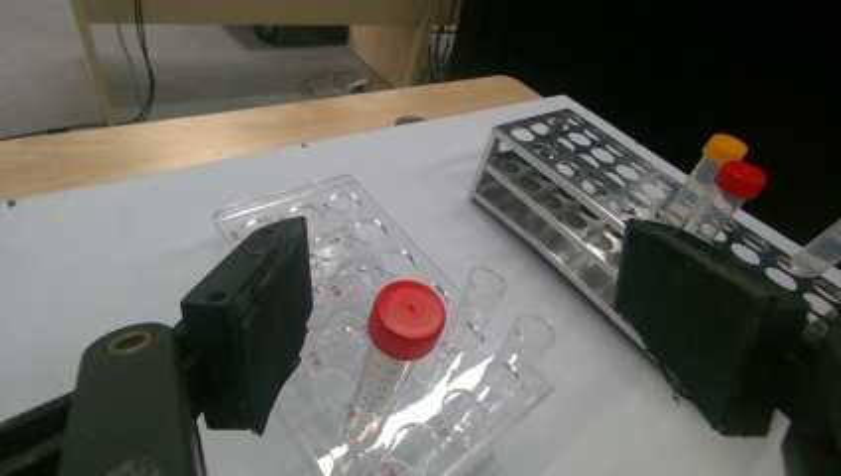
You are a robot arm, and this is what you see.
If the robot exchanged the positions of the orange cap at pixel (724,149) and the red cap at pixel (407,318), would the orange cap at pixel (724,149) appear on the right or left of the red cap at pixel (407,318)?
left
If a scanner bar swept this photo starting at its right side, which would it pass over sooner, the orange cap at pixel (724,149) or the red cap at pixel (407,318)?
the orange cap
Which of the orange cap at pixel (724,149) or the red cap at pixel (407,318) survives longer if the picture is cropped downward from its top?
the red cap
